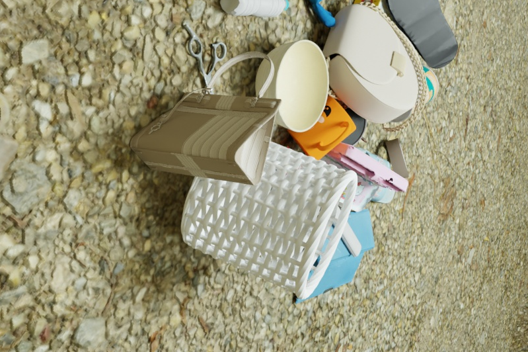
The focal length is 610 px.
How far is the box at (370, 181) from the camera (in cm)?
116.6
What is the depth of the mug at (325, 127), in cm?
105.8
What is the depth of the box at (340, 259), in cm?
123.7
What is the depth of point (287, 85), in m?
0.965
